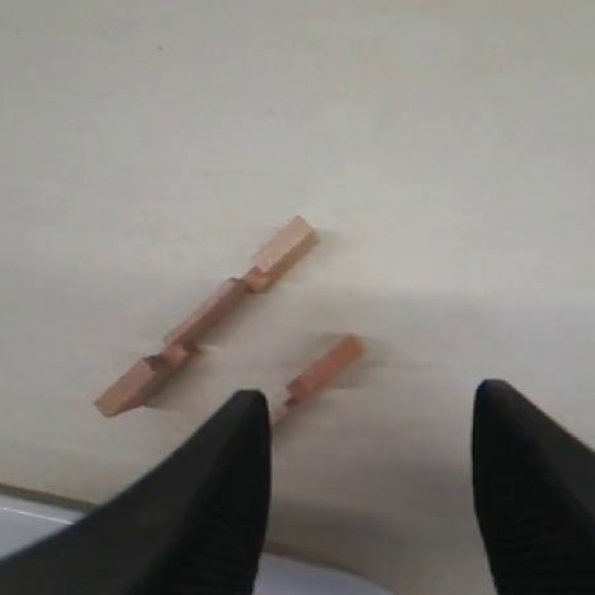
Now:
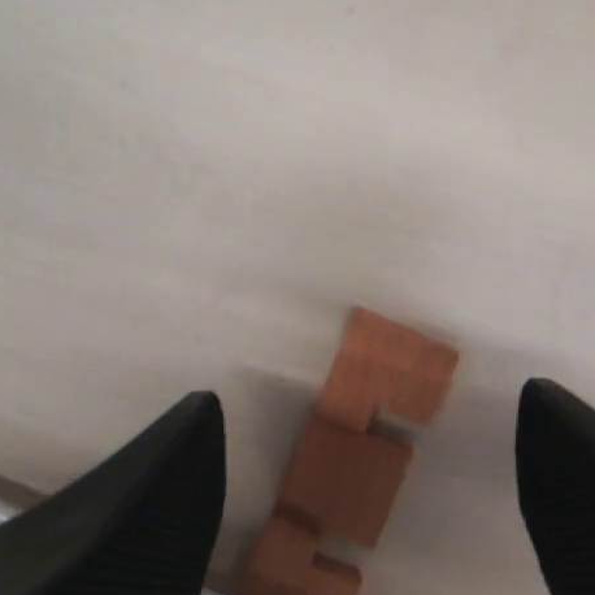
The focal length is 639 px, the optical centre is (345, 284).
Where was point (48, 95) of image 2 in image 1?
[73, 209]
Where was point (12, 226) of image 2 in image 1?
[60, 307]
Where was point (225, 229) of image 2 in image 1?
[212, 276]
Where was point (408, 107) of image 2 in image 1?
[326, 162]
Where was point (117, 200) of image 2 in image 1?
[132, 272]
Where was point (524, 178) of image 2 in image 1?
[419, 194]
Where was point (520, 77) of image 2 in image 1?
[399, 126]
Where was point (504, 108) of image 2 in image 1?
[394, 149]
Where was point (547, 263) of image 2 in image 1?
[451, 250]
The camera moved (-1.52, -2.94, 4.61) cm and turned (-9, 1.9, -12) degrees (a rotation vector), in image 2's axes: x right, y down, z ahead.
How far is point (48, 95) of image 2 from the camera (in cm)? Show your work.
In image 1: (73, 209)
Lens distortion: small
Without the rotation = (73, 209) rotated by (9, -1.9, 12) degrees = (70, 42)
Disparity in y = 42 − 95 = -53 px
Pixels from centre = 42 − 284 = -242 px
Depth = (focal length × move down − pixels from centre × move ahead) / disparity = (639 × (-2.94) − (-242) × 4.61) / (-53) = (-1878.66 − (-1115.62)) / (-53) = -763.04 / (-53) = 14.4 cm
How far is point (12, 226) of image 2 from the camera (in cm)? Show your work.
In image 1: (60, 307)
Lens distortion: small
Without the rotation = (60, 307) rotated by (9, -1.9, 12) degrees = (42, 142)
Disparity in y = 142 − 226 = -84 px
Pixels from centre = 142 − 284 = -142 px
Depth = (focal length × move down − pixels from centre × move ahead) / disparity = (639 × (-2.94) − (-142) × 4.61) / (-84) = (-1878.66 − (-654.62)) / (-84) = -1224.04 / (-84) = 14.6 cm
